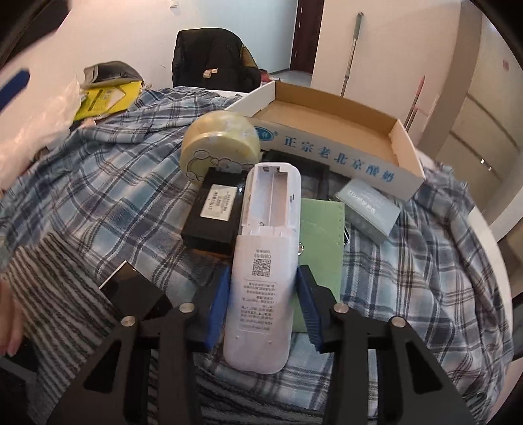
the yellowish tape roll or the plaid cloth nearer to camera -> yellowish tape roll
What's the camera's distance to the green card? (in mm) -> 135
The white remote less wide than 10 mm? -> No
Work out whether the small grey box or the white remote is the more distant one. -> small grey box
i need the depth for the black battery pack
(in mm) -> 137
Calculate the distance from the empty cardboard tray located at (x=327, y=111) to the green card located at (x=322, y=242). (in mm) -> 287
